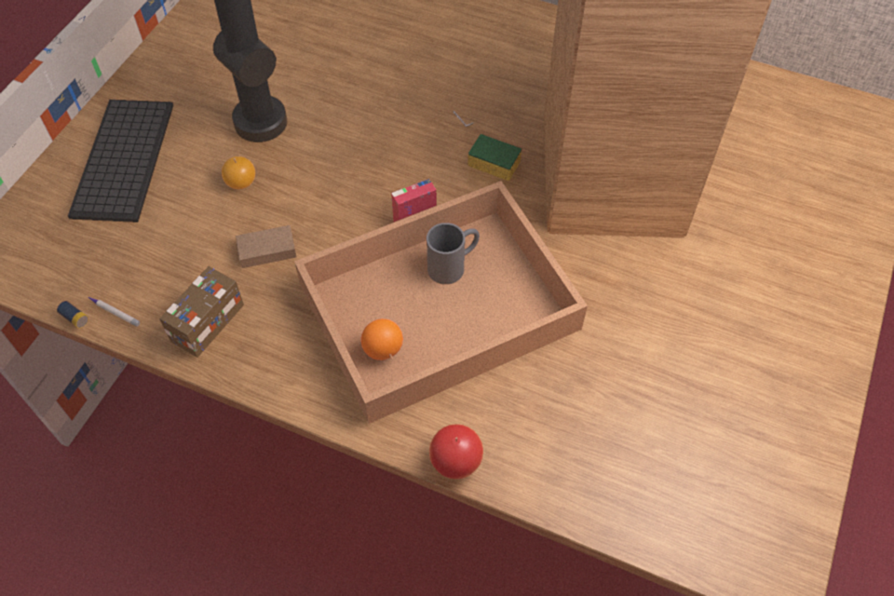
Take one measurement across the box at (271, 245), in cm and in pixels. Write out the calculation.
Real size ≈ 9.7 cm
Edges: (239, 252), (292, 241)
Size in the image = √((292 − 239)² + (252 − 241)²) = 54 px
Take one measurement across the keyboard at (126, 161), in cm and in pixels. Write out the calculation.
Real size ≈ 13.3 cm
Edges: (90, 151), (153, 170)
Size in the image = √((153 − 90)² + (170 − 151)²) = 66 px
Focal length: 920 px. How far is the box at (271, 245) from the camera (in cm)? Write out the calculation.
Depth = focal length × real size ÷ size in the image = 920 × 9.7 ÷ 54 = 165.3 cm
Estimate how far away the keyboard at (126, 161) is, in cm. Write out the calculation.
Depth = focal length × real size ÷ size in the image = 920 × 13.3 ÷ 66 = 185.4 cm
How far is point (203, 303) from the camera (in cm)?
151.7
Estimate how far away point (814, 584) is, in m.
1.34
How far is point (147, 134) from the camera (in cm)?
180.6
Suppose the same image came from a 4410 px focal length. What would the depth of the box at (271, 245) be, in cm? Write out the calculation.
Depth = focal length × real size ÷ size in the image = 4410 × 9.7 ÷ 54 = 792.2 cm
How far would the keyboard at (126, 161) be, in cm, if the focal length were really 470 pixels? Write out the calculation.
Depth = focal length × real size ÷ size in the image = 470 × 13.3 ÷ 66 = 94.7 cm
